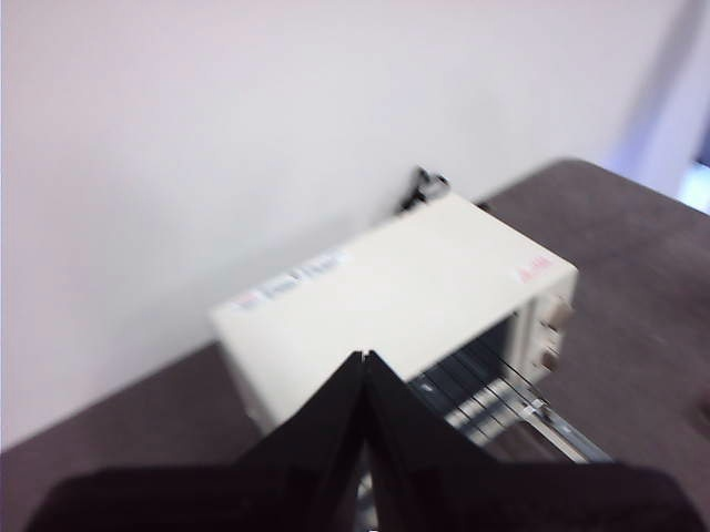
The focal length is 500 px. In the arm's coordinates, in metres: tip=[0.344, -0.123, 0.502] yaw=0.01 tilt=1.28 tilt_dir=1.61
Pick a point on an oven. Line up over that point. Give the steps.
Oven: at (411, 294)
Spot straight below the gripper: below the image
Error right in the image ≈ 0.024 m
Error up in the image ≈ 0.331 m
Image right, in the arm's axes = (cos(yaw), sin(yaw)) = (cos(0.01), sin(0.01)) = (1.000, 0.010)
Image up, in the arm's axes = (-sin(yaw), cos(yaw)) = (-0.010, 1.000)
Move = error right × image right + error up × image up = 0.024 × (1.000, 0.010) + 0.331 × (-0.010, 1.000) = (0.021, 0.331) m
Goal = tip + move = (0.344, -0.123) + (0.021, 0.331) = (0.365, 0.208) m
Length of the move = √(0.021² + 0.331²) = 0.332 m
Lined up before moving (within 0.02 m)? 0.332 ≥ 0.02, so no
